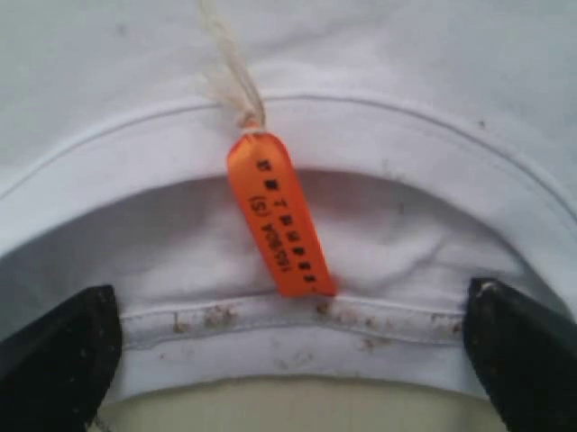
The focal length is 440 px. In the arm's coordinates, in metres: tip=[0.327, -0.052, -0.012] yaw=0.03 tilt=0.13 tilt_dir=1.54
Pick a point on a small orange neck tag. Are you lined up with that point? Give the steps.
Small orange neck tag: pixel (275, 216)
Spot straight below the gripper: (292, 308)
Error right in the image ≈ -0.004 m
Error up in the image ≈ 0.030 m
Image right, in the arm's axes = (cos(yaw), sin(yaw)) = (cos(0.03), sin(0.03)) = (1.000, 0.030)
Image up, in the arm's axes = (-sin(yaw), cos(yaw)) = (-0.030, 1.000)
Move = error right · image right + error up · image up = -0.004 · (1.000, 0.030) + 0.030 · (-0.030, 1.000) = (-0.005, 0.030) m
New position = tip + move = (0.327, -0.052) + (-0.005, 0.030) = (0.322, -0.022) m
Distance to move = √((-0.005)² + 0.030²) = 0.030 m
Lined up (within 0.02 m)? 0.030 ≥ 0.02, so no
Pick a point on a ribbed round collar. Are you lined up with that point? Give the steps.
Ribbed round collar: pixel (407, 136)
Spot straight below the gripper: (292, 308)
Error right in the image ≈ 0.029 m
Error up in the image ≈ 0.047 m
Image right, in the arm's axes = (cos(yaw), sin(yaw)) = (cos(0.03), sin(0.03)) = (1.000, 0.030)
Image up, in the arm's axes = (-sin(yaw), cos(yaw)) = (-0.030, 1.000)
Move = error right · image right + error up · image up = 0.029 · (1.000, 0.030) + 0.047 · (-0.030, 1.000) = (0.028, 0.048) m
New position = tip + move = (0.327, -0.052) + (0.028, 0.048) = (0.355, -0.004) m
Distance to move = √(0.028² + 0.048²) = 0.056 m
Lined up (within 0.02 m)? 0.056 ≥ 0.02, so no
